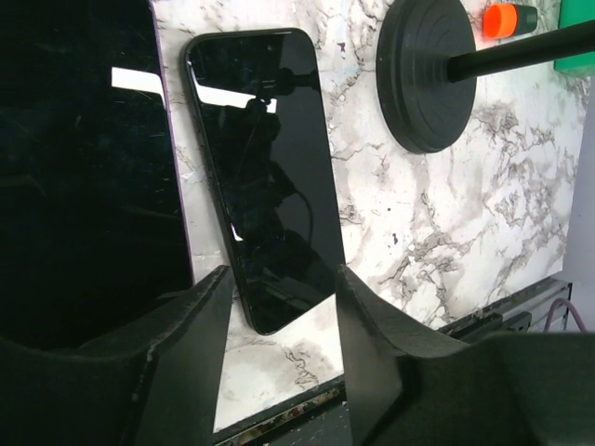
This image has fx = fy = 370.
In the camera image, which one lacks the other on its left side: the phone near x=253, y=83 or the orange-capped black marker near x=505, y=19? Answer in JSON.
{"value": "the phone"}
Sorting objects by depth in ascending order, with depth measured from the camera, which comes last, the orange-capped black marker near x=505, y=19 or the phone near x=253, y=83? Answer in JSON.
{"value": "the orange-capped black marker"}
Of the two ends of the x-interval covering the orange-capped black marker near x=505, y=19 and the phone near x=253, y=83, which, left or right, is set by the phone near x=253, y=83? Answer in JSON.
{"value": "left"}
